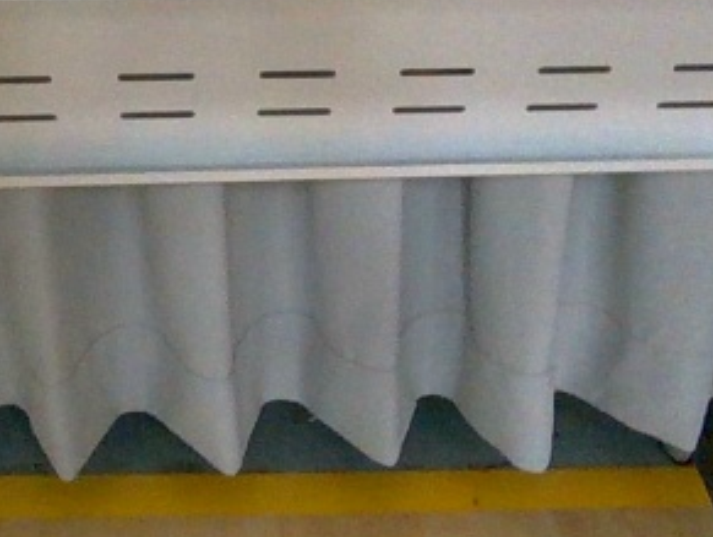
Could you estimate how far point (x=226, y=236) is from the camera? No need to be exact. 70 centimeters.
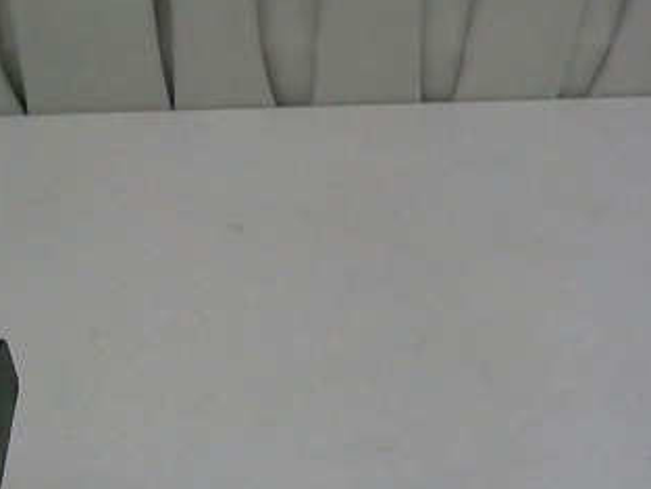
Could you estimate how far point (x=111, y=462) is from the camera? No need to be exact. 41 centimeters.
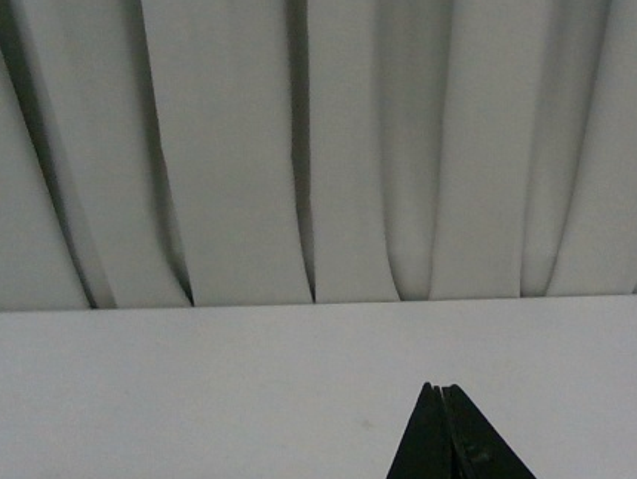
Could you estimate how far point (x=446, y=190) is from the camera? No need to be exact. 53 centimeters.
